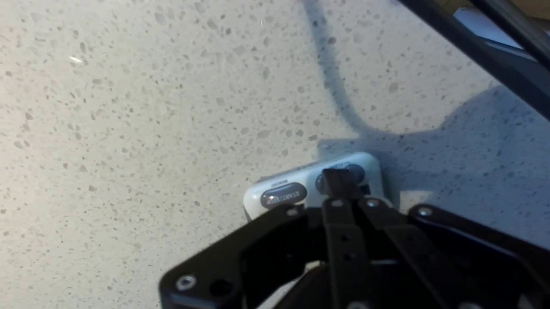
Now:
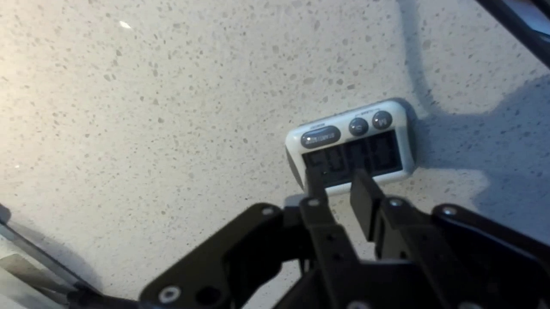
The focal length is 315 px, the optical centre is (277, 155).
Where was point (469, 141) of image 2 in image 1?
[450, 186]
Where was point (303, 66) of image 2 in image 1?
[255, 118]
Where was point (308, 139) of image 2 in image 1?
[270, 198]
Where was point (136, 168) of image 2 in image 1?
[70, 243]
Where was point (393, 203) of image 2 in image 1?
on the gripper
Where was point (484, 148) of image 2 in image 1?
[466, 192]
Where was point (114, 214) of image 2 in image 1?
[50, 295]
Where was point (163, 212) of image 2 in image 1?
[108, 286]
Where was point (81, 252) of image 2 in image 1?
out of view
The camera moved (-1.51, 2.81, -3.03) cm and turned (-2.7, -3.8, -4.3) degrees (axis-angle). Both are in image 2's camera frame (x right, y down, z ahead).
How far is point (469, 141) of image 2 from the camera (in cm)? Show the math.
Same point in image 1: (450, 186)
Lens distortion: small
With the camera's turn undone = (450, 186) rotated by (2.7, 3.8, 4.3) degrees = (475, 186)
Disparity in y = 186 - 141 = 45 px
Pixels from centre = 186 - 155 = 31 px
Depth = (focal length × move down - pixels from centre × move ahead) / disparity = (315 × 2.81 - 31 × (-3.03)) / 45 = (885.15 - (-93.93)) / 45 = 979.08 / 45 = 21.8 cm
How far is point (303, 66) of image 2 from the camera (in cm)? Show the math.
Same point in image 1: (255, 118)
Lens distortion: small
With the camera's turn undone = (255, 118) rotated by (2.7, 3.8, 4.3) degrees = (279, 102)
Disparity in y = 102 - 66 = 36 px
Pixels from centre = 102 - 155 = -53 px
Depth = (focal length × move down - pixels from centre × move ahead) / disparity = (315 × 2.81 - (-53) × (-3.03)) / 36 = (885.15 - 160.59) / 36 = 724.56 / 36 = 20.1 cm
